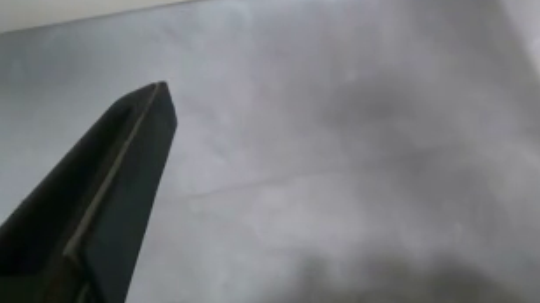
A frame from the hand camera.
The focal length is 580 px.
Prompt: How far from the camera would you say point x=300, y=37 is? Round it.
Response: Around 0.80 meters

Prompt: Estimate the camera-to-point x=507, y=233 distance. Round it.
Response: Around 0.75 meters

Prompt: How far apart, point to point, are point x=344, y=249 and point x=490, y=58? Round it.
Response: Around 0.35 meters

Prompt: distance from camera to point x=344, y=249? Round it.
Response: Around 0.76 meters

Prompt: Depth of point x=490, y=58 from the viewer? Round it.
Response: Around 0.78 meters

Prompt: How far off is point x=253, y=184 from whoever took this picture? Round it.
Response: Around 0.78 meters

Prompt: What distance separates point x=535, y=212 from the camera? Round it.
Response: Around 0.75 meters

